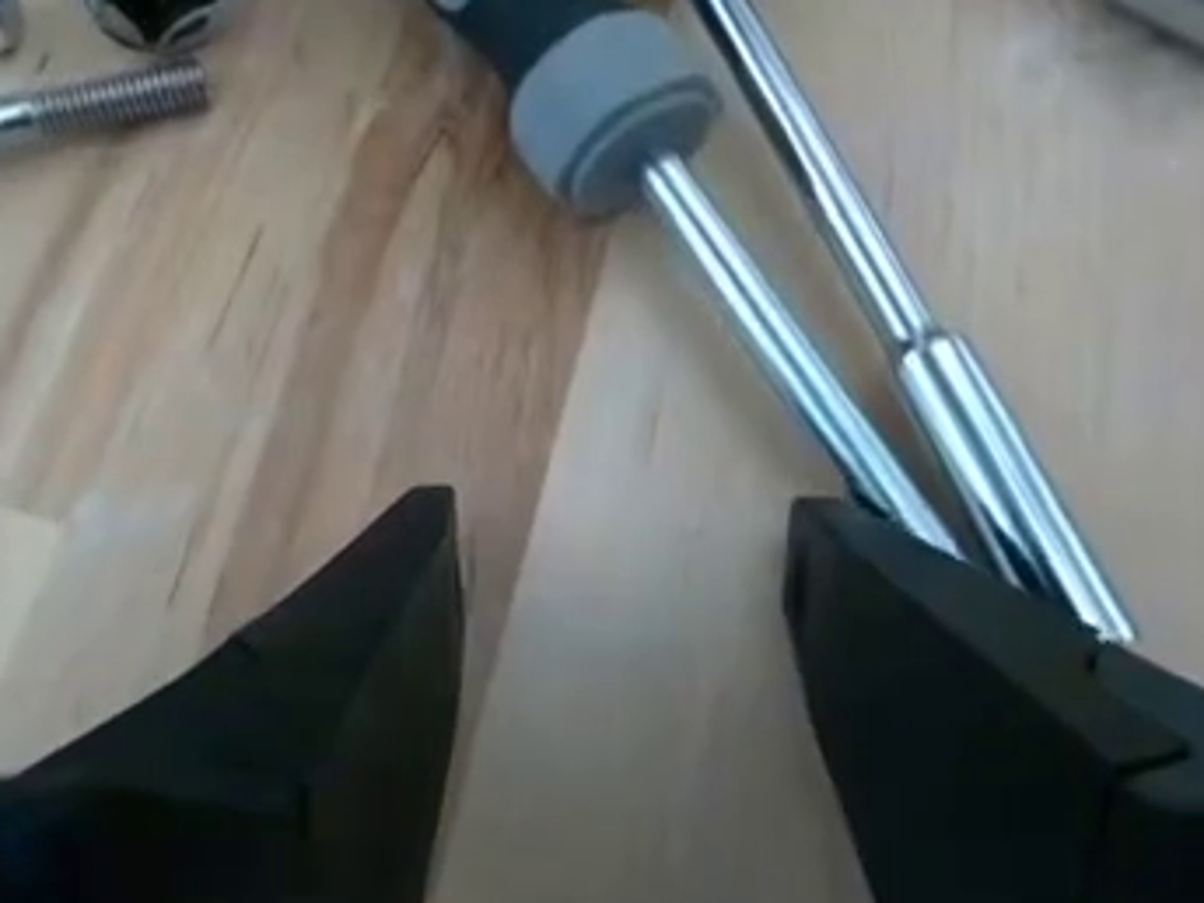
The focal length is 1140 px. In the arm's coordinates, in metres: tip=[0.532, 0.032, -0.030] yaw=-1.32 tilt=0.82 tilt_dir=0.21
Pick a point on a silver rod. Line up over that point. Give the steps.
Silver rod: pixel (761, 316)
Where the gripper would land: (630, 546)
Offset right in the picture ≈ 0.012 m
Offset up in the picture ≈ 0.020 m
Picture right, in the arm's axes = (cos(yaw), sin(yaw)) = (cos(-1.32), sin(-1.32)) = (0.248, -0.969)
Picture up, in the arm's axes = (-sin(yaw), cos(yaw)) = (0.969, 0.248)
Move = offset right × picture right + offset up × picture up = 0.012 × (0.248, -0.969) + 0.020 × (0.969, 0.248) = (0.022, -0.007) m
Target = tip + move = (0.532, 0.032) + (0.022, -0.007) = (0.554, 0.025) m
Distance to move = √(0.022² + (-0.007)²) = 0.023 m
Lined up to begin with (within 0.02 m)? 0.023 ≥ 0.02, so no
